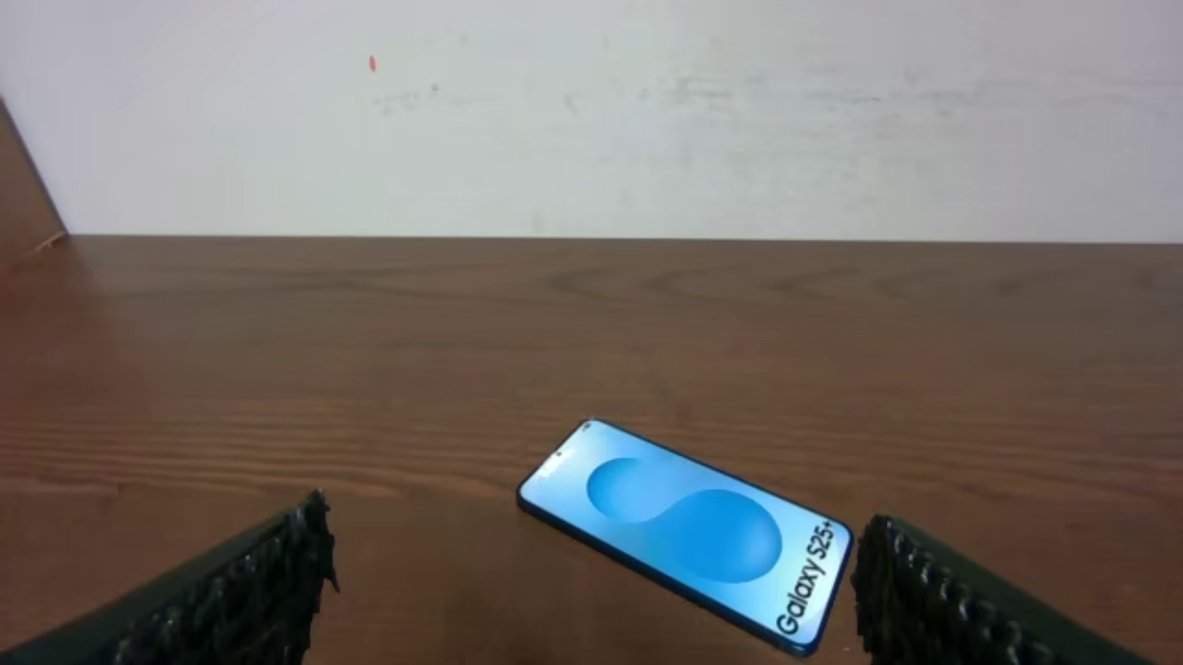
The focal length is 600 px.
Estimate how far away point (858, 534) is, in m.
0.298
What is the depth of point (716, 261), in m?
0.569
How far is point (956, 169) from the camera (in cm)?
58.0
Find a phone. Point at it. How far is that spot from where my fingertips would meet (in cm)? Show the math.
Where the fingertips would meet: pixel (590, 544), depth ≈ 9.5 cm
Phone: pixel (736, 547), depth ≈ 28.4 cm
Ahead = object depth − fingertip depth = 28.4 − 9.5 = 18.9 cm
Right of the fingertips ≈ 6.7 cm
Down from the fingertips ≈ 6.8 cm
Distance = √(ahead² + right² + down²) = √(18.9² + 6.7² + 6.8²) = 21.2 cm
